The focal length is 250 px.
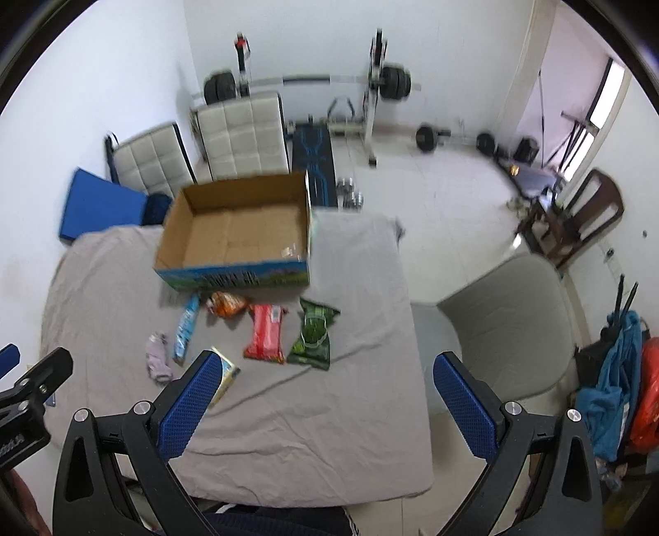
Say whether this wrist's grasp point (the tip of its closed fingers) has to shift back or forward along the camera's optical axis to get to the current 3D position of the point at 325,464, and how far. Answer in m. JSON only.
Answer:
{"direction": "forward", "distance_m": 0.189}

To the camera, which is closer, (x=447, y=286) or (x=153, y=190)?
(x=153, y=190)

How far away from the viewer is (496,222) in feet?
4.956

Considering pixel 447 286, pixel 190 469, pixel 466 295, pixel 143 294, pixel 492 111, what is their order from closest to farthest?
pixel 190 469 → pixel 143 294 → pixel 466 295 → pixel 447 286 → pixel 492 111

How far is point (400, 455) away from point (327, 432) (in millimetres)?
129

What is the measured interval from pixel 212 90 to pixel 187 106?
14.18 inches

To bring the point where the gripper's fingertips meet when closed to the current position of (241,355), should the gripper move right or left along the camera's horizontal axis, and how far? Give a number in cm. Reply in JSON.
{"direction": "left", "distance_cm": 16.4}

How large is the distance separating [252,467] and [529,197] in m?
2.397

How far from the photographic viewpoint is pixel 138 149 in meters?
0.698

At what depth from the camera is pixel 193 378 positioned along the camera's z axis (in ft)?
0.280

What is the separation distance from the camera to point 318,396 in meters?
0.383

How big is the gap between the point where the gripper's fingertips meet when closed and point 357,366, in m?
0.306

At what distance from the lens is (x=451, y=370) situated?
0.097 m

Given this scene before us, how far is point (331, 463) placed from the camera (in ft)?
1.048

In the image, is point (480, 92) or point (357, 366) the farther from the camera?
point (480, 92)

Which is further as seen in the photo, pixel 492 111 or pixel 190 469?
pixel 492 111

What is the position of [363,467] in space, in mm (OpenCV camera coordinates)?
(49, 304, 317)

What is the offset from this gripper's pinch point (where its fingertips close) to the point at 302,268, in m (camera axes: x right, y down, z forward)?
(-0.052, -0.049, 0.295)

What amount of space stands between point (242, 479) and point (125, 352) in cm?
35.0

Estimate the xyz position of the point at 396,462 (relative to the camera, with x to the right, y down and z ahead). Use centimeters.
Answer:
(10.3, 30.3, 32.2)

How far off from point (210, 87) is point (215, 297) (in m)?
1.463

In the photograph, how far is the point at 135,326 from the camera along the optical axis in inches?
16.49

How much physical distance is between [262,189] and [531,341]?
69.0cm

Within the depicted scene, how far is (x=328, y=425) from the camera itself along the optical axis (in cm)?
35.5

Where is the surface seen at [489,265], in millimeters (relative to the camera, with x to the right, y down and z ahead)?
(950, -64, 1337)

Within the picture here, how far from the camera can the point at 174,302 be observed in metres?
0.455

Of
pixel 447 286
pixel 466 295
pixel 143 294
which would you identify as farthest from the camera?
pixel 447 286
